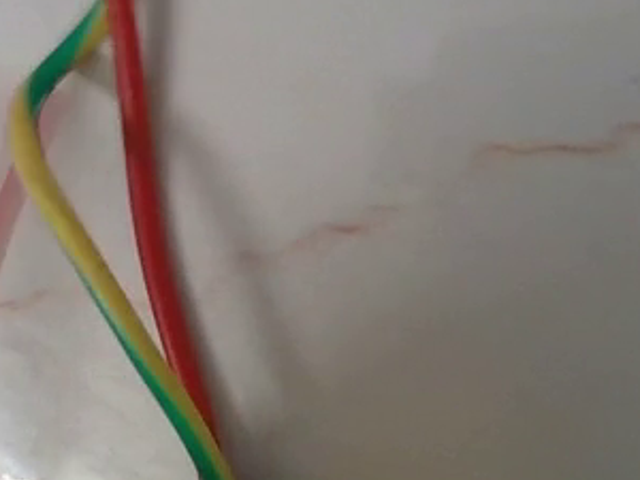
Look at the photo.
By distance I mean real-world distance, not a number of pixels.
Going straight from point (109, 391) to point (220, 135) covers 33 mm.
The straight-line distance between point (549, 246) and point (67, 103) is 55 mm.
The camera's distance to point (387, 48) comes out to 87 mm.
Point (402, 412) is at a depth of 92 mm.
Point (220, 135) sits 92 mm from the camera.
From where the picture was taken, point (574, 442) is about 89 mm away.
